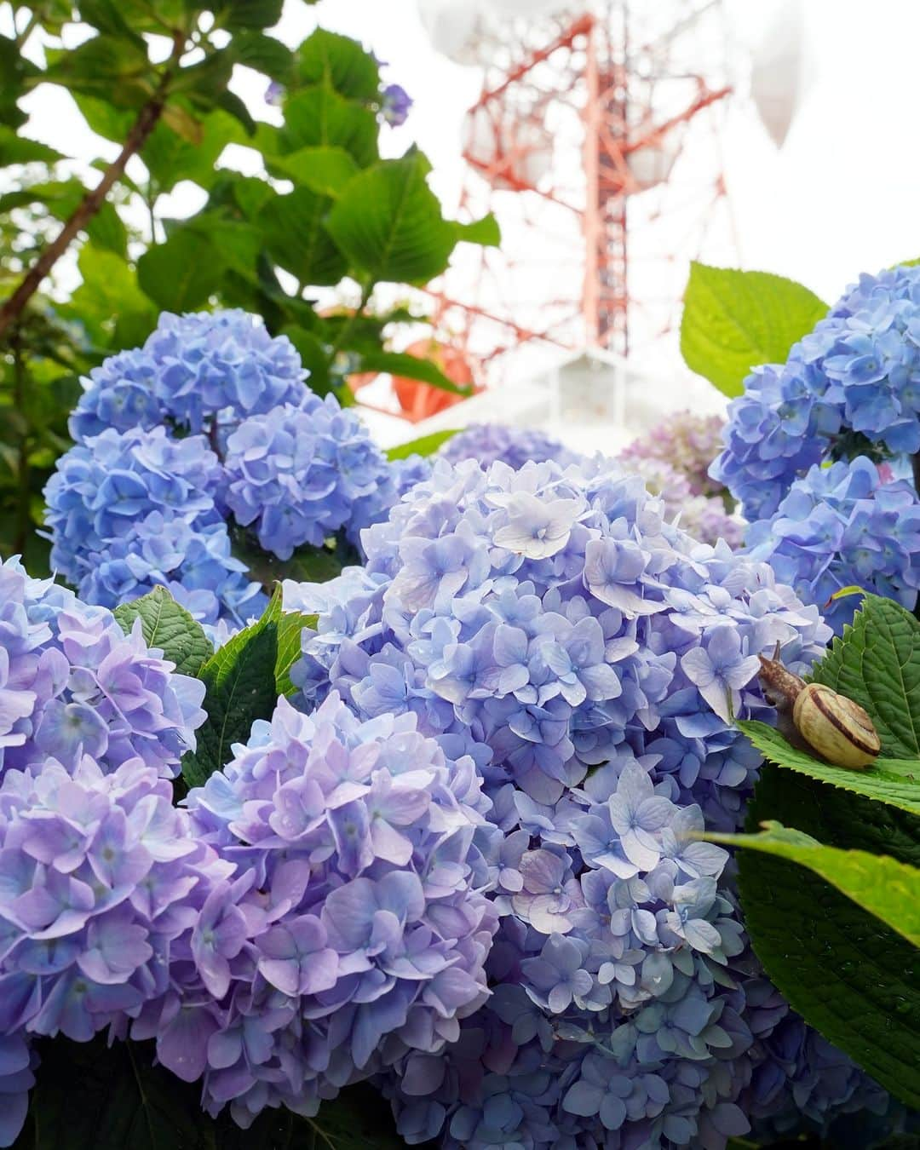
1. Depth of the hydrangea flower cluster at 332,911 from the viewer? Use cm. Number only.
55.4
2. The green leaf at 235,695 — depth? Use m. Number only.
0.669
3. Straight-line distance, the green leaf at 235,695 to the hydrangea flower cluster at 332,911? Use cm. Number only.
13.8
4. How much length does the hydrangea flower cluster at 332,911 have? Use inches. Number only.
5.5
